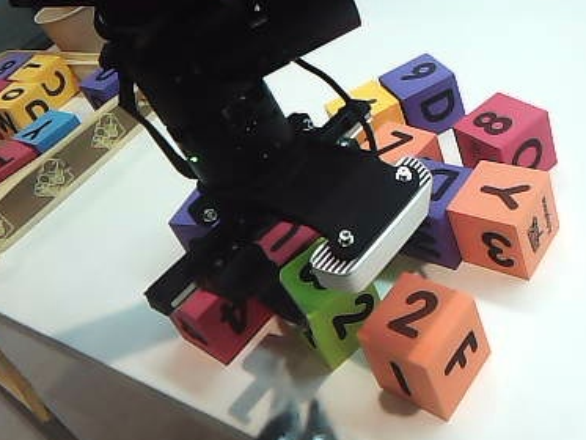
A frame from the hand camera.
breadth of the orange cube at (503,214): 0.074 m.
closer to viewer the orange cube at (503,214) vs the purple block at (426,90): The orange cube.
